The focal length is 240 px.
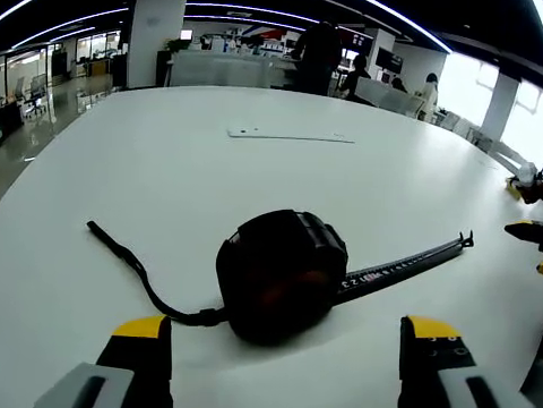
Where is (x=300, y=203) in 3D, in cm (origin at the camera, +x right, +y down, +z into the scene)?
(3.6, -0.1, 29.7)

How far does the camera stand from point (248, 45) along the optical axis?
4.443 m

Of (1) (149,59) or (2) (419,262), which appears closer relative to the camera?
(2) (419,262)

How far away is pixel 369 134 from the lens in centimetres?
62.5

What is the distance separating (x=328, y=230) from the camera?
5.76 inches

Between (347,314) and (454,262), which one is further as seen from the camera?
(454,262)

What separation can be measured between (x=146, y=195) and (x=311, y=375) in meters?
0.260

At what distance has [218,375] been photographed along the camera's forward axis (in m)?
0.126

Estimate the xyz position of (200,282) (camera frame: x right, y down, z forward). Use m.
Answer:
(-0.061, 0.065, 0.186)

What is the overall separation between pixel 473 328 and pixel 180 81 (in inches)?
45.84

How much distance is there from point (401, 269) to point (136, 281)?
0.836ft

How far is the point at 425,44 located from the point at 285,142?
6.955 m

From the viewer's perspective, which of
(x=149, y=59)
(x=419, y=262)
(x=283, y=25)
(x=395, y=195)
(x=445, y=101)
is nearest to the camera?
(x=419, y=262)

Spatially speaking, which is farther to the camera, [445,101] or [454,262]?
[445,101]

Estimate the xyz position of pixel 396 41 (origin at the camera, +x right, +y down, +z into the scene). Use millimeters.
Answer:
(3531, -4918, 5103)

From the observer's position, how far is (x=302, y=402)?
115 mm

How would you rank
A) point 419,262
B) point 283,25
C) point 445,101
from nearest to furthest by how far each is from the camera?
point 419,262 → point 445,101 → point 283,25

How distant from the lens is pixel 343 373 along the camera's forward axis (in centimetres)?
13.4

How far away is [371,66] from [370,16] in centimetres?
247.4

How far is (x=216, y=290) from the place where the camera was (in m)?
0.183

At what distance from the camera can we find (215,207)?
10.46 inches

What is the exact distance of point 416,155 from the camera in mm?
569
